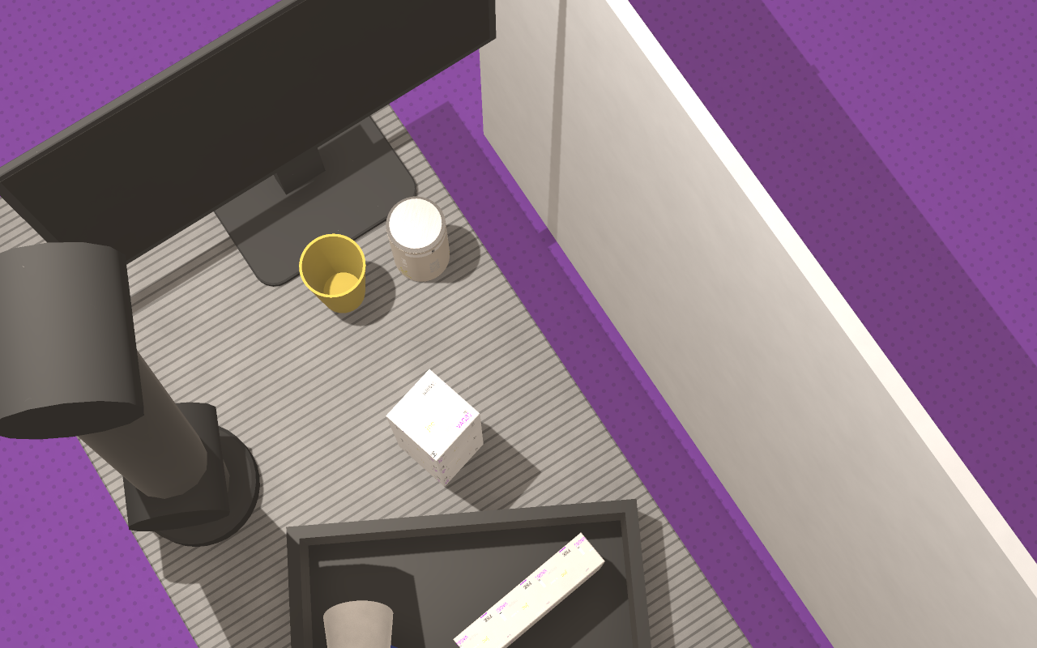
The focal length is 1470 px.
Seen from the camera, which is farther off, the surface at (x=443, y=104) or the cup seen at (x=334, y=271)? Answer in a sentence.
Answer: Of the surface at (x=443, y=104) and the cup seen at (x=334, y=271), the more distant from the viewpoint is the surface at (x=443, y=104).
What's the camera depth reading for the box seen at (x=533, y=597)? Round it. Answer in a sentence.
Answer: The distance between the lens and the box seen at (x=533, y=597) is 1.6 m.
Distance, the cup seen at (x=334, y=271) to the box seen at (x=533, y=597)? Round it. Answer in a sentence.
Answer: As the crow flies, the cup seen at (x=334, y=271) to the box seen at (x=533, y=597) is 0.5 m.
What is the distance between the camera and the can seen at (x=418, y=238)? Round it. Answer in a sentence.
Answer: Measured from the camera, the can seen at (x=418, y=238) is 1.6 m away.
Next, the distance between the surface at (x=443, y=104) and the can seen at (x=418, y=238). Round it. Answer in a sentence.
Answer: The straight-line distance between the surface at (x=443, y=104) and the can seen at (x=418, y=238) is 1.0 m.
Say the depth of the surface at (x=632, y=549). Round it. Answer in a sentence.
Answer: The surface at (x=632, y=549) sits 1.6 m from the camera.
Please determine how far apart the surface at (x=294, y=268) and the surface at (x=313, y=556) are. Round it. Answer in a sentence.
Answer: Taking depth into account, the surface at (x=294, y=268) and the surface at (x=313, y=556) are 0.3 m apart.
How far does the camera sit from the surface at (x=294, y=268)? Round it. Answer in a sentence.
Answer: Seen from the camera, the surface at (x=294, y=268) lies at a depth of 1.7 m.
